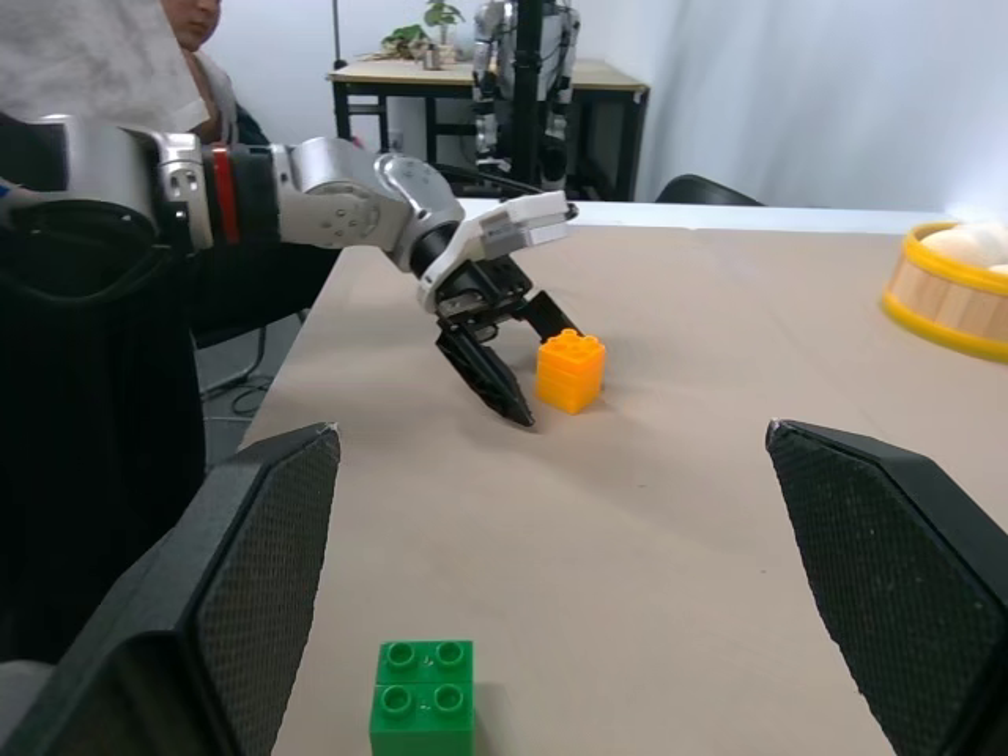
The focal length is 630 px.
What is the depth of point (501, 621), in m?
0.248
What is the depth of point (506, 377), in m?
0.367
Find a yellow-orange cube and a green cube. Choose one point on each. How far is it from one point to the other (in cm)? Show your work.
Yellow-orange cube: at (570, 369), depth ≈ 36.8 cm
Green cube: at (422, 696), depth ≈ 18.5 cm
Offset across the image ≈ 12.0 cm
Depth offset = 36.8 − 18.5 = 18.3 cm
Total distance = √(offset across the image² + depth offset²) = √(12.0² + 18.3²) = 21.9 cm
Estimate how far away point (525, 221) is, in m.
0.359
